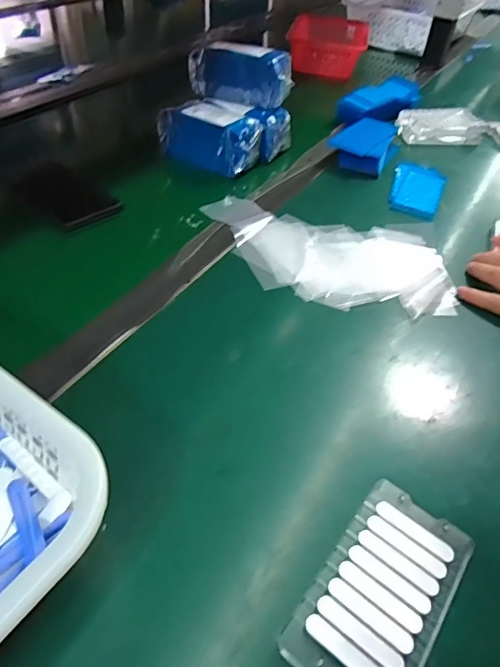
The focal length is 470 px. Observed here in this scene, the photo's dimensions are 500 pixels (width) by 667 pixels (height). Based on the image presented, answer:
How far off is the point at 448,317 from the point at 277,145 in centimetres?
34.7

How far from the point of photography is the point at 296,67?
0.902 meters

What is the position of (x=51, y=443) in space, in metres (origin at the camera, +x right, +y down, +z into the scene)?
(-0.106, 0.059, 0.251)

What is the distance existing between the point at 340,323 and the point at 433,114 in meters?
0.476

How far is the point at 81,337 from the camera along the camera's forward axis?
1.291 feet

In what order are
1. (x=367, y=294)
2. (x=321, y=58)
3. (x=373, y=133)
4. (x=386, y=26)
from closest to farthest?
(x=367, y=294), (x=373, y=133), (x=321, y=58), (x=386, y=26)

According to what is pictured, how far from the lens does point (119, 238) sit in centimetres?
50.6

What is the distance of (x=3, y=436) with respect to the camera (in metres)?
0.278

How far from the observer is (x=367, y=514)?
0.993ft

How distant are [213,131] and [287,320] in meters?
0.305

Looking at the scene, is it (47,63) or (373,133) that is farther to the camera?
(47,63)

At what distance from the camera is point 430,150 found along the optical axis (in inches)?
28.31

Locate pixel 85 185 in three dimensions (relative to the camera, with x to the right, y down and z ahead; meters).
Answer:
(-0.196, -0.176, 0.556)

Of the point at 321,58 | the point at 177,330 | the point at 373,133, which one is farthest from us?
the point at 321,58

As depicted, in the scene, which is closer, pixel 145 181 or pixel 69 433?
pixel 69 433

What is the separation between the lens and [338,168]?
0.639 m

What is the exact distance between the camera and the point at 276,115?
2.062ft

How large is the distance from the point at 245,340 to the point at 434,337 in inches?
6.96

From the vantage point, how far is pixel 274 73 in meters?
0.592

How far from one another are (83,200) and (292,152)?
44.0 centimetres

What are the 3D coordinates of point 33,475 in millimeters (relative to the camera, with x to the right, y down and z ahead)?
(-120, 79, 260)

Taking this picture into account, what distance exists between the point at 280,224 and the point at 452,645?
414 mm

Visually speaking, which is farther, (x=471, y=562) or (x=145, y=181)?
(x=145, y=181)
